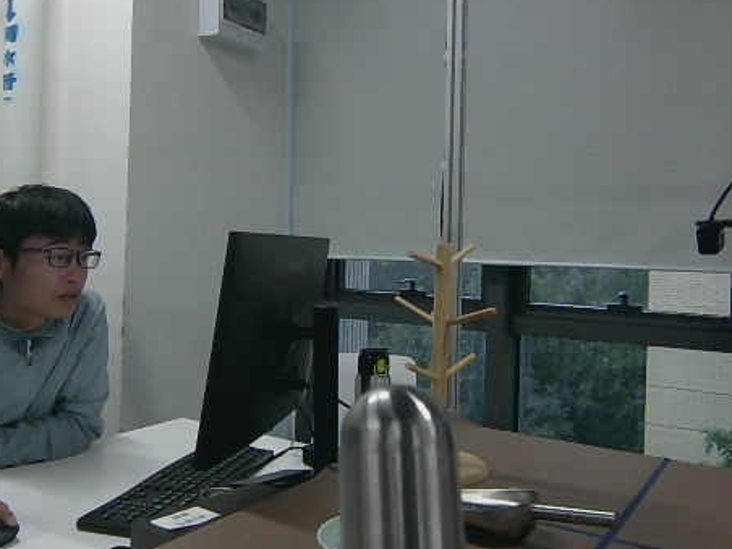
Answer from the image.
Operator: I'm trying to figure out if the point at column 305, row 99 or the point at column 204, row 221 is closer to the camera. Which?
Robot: point at column 204, row 221
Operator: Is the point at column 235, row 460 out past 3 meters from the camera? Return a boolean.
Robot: False
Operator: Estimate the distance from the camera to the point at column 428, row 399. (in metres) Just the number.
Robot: 0.16
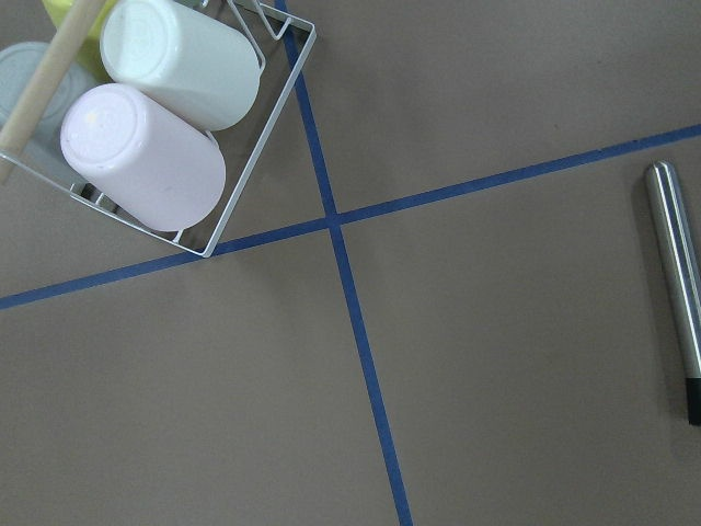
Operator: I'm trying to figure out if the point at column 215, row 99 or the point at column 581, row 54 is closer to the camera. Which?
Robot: point at column 215, row 99
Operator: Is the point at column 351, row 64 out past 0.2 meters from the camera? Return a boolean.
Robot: True
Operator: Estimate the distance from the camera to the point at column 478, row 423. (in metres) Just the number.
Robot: 0.40
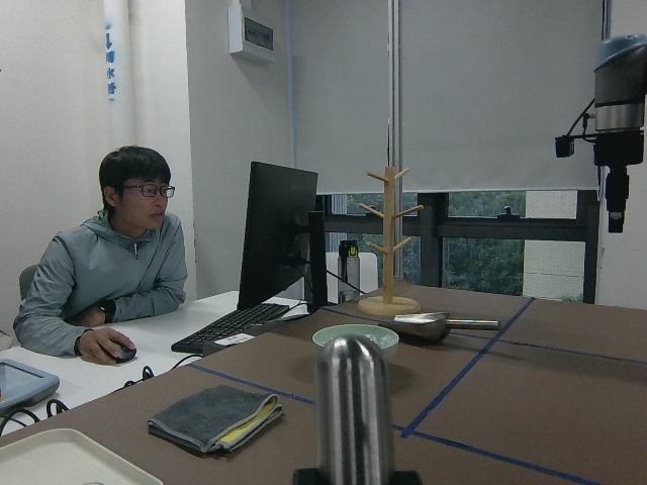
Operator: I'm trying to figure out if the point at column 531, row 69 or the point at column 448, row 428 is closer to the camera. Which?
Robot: point at column 448, row 428
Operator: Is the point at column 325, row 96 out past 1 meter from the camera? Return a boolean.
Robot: True
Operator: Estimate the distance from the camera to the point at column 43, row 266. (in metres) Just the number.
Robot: 1.33
